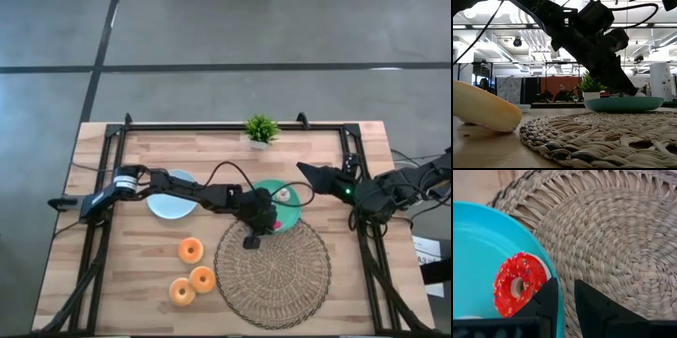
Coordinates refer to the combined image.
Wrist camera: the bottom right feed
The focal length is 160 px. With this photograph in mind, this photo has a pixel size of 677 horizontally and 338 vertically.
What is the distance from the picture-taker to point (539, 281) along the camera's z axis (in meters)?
0.11

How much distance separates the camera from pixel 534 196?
7.62 inches

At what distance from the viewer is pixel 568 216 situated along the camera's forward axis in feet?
0.62

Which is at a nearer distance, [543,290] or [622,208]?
[543,290]

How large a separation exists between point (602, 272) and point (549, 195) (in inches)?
4.37

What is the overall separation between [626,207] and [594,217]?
4.9 centimetres

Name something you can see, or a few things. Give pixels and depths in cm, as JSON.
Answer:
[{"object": "red-pink iced donut", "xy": [518, 283], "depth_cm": 12.2}]

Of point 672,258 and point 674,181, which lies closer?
point 672,258

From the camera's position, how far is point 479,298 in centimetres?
12.7

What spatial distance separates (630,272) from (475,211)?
6.33 inches

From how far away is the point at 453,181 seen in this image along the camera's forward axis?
0.625 ft

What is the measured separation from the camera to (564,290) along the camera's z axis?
149 millimetres

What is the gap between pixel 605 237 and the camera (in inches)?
7.22

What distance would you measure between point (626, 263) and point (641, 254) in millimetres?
22

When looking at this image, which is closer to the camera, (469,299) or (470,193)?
(469,299)

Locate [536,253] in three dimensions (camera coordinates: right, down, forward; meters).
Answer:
(-0.024, -0.001, 0.133)

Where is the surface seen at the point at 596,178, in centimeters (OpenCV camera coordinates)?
(4.2, -10.3, 22.6)

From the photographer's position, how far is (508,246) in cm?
14.8
